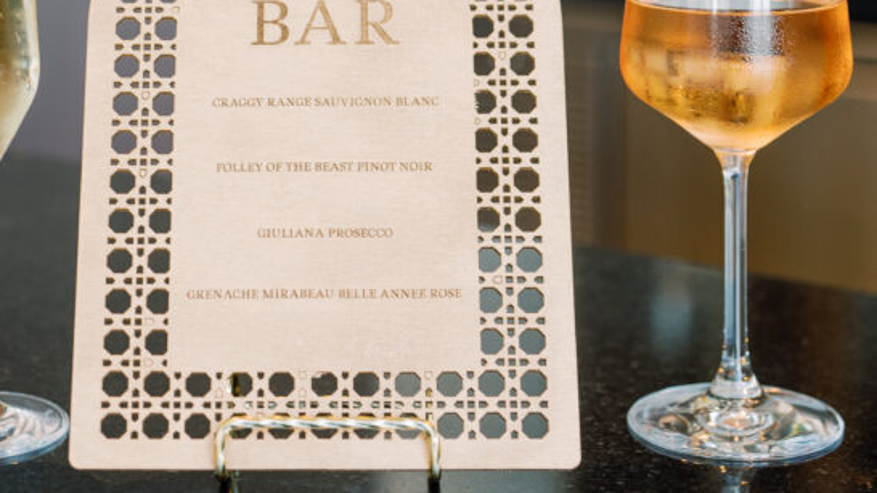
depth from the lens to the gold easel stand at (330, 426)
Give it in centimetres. It's about 102.2 cm away.
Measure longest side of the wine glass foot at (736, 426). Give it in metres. 0.080 m or so.
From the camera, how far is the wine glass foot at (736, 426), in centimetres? Somewhere near 106.6 cm.
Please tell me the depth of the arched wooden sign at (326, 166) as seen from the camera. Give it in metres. It's 1.033 m away.
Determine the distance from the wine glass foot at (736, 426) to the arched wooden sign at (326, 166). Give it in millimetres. ~183 mm
